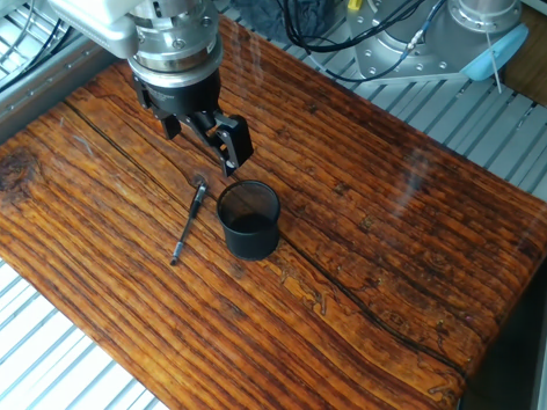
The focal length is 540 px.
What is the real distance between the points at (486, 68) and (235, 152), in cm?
50.8
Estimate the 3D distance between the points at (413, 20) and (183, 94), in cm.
56.0
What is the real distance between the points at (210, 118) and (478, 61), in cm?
51.4
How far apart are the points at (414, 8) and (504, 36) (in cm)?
16.3
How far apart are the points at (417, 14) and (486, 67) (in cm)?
15.2
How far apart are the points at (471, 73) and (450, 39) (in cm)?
6.6
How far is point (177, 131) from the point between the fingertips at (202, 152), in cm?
4.4
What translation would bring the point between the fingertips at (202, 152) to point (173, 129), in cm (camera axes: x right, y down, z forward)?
-3.6, -2.8, 0.3
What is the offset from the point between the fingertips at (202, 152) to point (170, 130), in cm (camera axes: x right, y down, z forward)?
-3.8, -2.7, 0.0
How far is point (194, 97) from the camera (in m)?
0.515
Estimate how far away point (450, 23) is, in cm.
86.2
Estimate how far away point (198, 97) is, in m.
0.518
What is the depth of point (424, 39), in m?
0.936
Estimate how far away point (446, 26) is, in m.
0.878
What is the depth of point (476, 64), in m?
0.869
